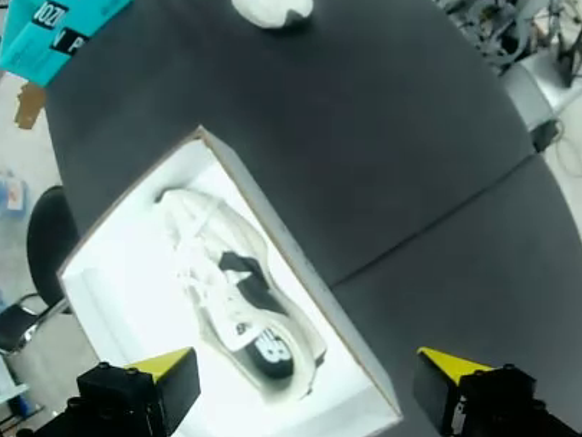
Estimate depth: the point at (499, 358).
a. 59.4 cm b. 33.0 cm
b.

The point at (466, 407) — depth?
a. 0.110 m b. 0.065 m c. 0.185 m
b.

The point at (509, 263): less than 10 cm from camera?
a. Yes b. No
b.

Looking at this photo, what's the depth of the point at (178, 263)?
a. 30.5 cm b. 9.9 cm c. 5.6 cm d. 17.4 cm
a.

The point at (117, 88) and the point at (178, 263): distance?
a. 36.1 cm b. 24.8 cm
a.

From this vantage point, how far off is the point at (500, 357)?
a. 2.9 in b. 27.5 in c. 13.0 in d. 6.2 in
c.

